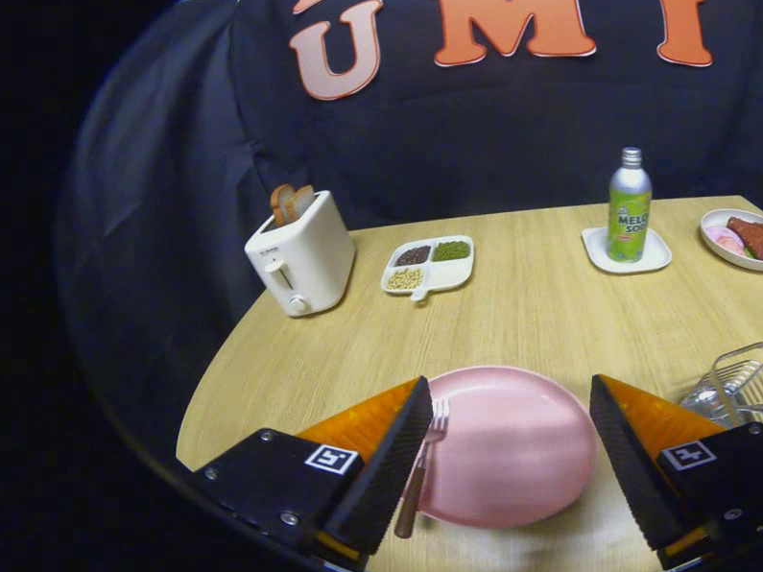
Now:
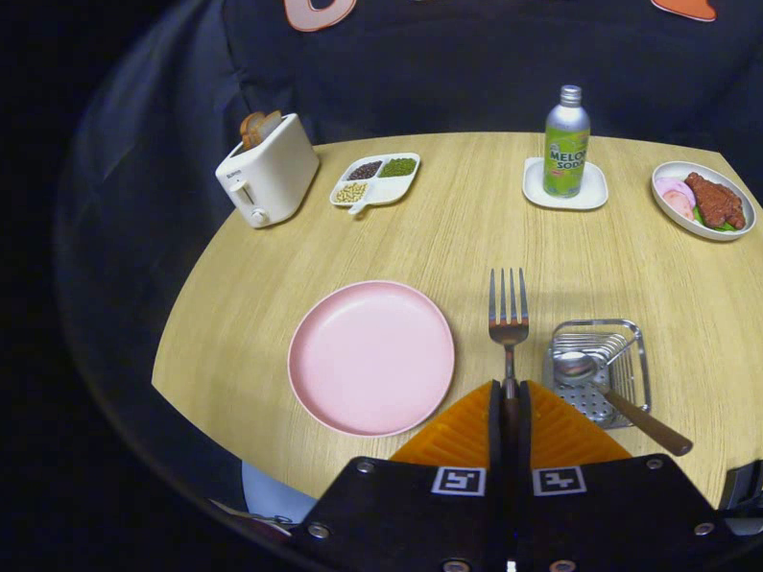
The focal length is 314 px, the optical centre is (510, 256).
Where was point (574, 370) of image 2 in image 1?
[714, 412]
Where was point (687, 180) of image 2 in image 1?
[729, 225]
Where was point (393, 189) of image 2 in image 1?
[454, 273]
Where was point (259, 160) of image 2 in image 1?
[300, 237]
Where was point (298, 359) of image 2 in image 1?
hidden
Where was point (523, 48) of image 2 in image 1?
[550, 120]
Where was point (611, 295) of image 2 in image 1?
[710, 339]
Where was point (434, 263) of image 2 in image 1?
[528, 341]
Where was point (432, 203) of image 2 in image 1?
[501, 285]
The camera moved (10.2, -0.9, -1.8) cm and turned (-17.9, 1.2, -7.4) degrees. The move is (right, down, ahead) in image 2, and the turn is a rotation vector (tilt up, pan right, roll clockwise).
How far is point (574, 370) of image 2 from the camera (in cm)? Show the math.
In image 1: (714, 412)
Lens distortion: too large to triangulate
Depth by eye ≈ 27.1 cm
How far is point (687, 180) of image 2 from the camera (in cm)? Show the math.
In image 1: (729, 225)
Lens distortion: too large to triangulate
Depth by eye ≈ 46.7 cm
